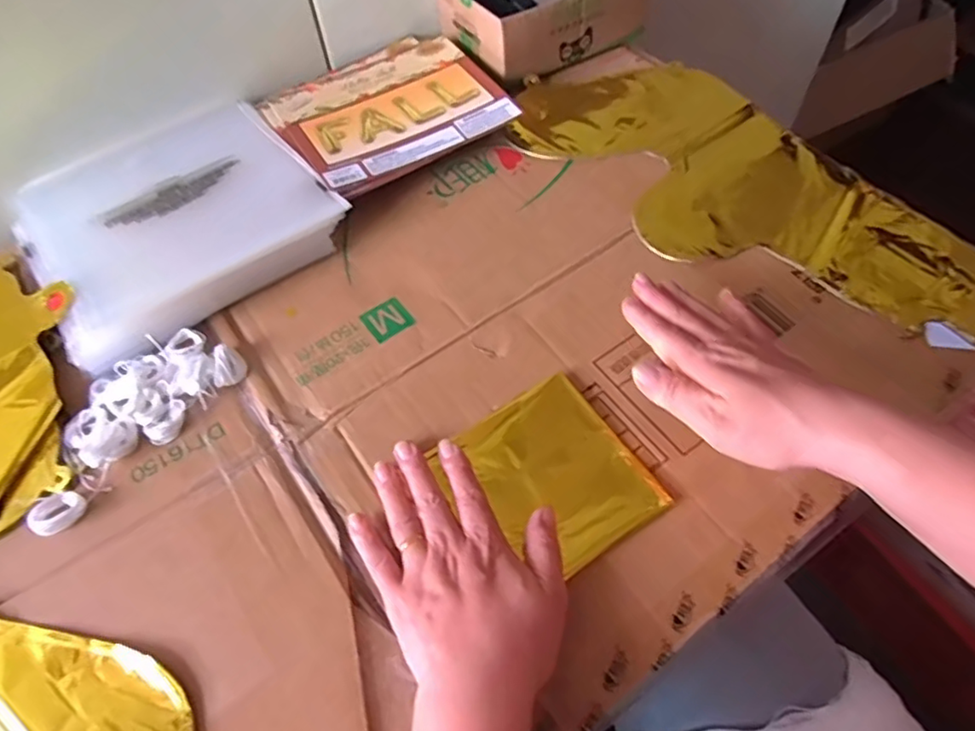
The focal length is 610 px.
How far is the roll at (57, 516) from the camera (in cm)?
38.4
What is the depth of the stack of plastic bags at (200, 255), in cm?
51.1
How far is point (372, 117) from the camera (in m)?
0.57
